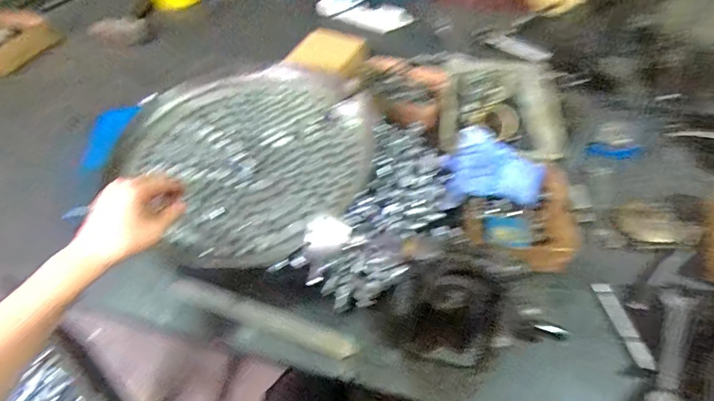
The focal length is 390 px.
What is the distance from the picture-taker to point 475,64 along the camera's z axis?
0.743 metres

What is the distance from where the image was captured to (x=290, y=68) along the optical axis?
70.2 centimetres

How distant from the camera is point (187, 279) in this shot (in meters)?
0.526

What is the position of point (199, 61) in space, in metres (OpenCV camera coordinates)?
(-0.423, -0.374, 1.043)

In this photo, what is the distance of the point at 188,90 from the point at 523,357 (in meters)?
0.670

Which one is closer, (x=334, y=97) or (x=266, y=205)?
(x=266, y=205)

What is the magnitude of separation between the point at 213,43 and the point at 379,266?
2.828 ft

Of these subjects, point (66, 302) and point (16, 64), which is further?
point (16, 64)

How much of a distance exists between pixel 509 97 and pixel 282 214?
0.482m

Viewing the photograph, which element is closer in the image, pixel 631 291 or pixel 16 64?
pixel 631 291

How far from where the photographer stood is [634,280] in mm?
517

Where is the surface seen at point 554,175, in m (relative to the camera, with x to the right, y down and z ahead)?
(0.299, -0.038, 0.588)

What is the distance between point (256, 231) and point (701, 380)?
0.551 metres

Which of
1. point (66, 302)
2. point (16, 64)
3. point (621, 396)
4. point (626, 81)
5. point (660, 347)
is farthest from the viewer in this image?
point (16, 64)

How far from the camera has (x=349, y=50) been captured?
779 millimetres

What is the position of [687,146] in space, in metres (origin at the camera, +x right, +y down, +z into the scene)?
(0.598, -0.098, 0.704)

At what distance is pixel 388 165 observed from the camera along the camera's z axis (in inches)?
23.37

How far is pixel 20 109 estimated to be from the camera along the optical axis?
95.6cm

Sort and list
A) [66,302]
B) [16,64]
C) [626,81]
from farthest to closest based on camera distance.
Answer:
1. [16,64]
2. [626,81]
3. [66,302]

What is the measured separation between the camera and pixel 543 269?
0.505m

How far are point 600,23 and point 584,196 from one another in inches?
19.41

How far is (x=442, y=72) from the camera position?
2.497 ft

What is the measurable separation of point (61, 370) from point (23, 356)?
0.845 ft
